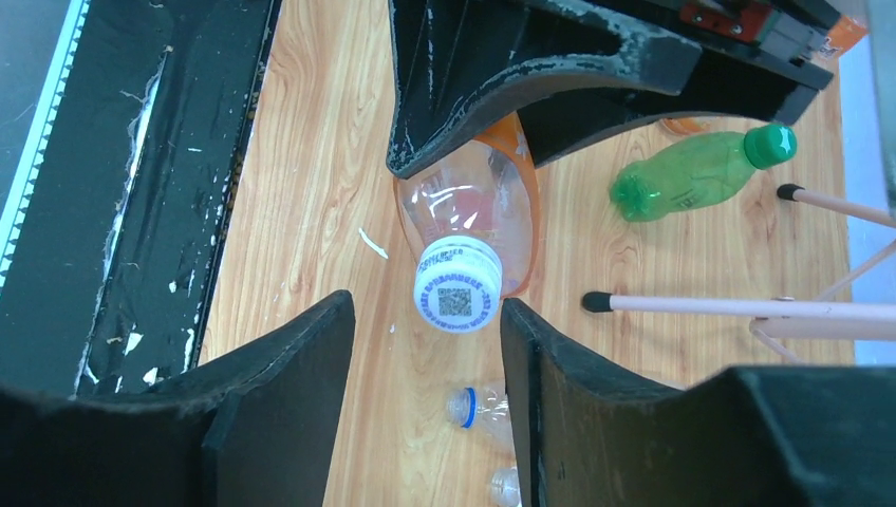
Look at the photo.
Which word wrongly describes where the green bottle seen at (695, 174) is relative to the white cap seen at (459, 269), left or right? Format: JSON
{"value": "left"}
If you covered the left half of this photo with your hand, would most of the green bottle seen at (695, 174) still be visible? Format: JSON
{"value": "yes"}
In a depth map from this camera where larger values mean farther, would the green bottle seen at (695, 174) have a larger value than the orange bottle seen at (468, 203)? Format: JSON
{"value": "yes"}
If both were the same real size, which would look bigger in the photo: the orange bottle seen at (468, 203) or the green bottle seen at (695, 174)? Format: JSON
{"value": "the orange bottle"}
